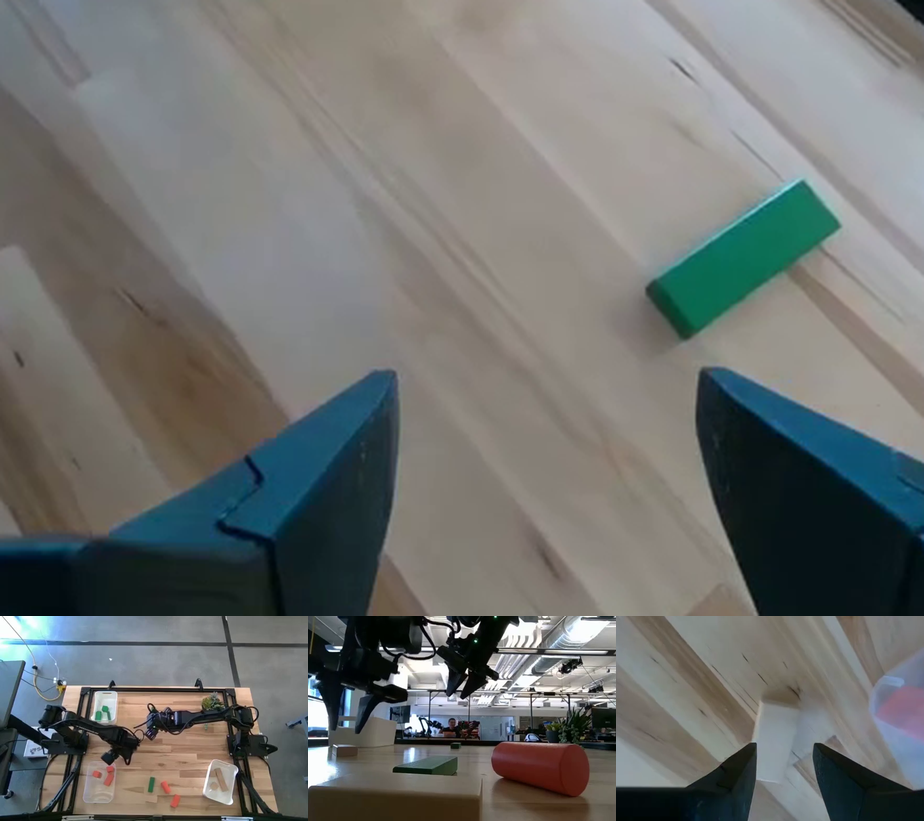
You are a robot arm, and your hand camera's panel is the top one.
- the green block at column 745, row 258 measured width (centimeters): 2.4
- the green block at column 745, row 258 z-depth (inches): 9.8
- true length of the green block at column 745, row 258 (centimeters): 7.7
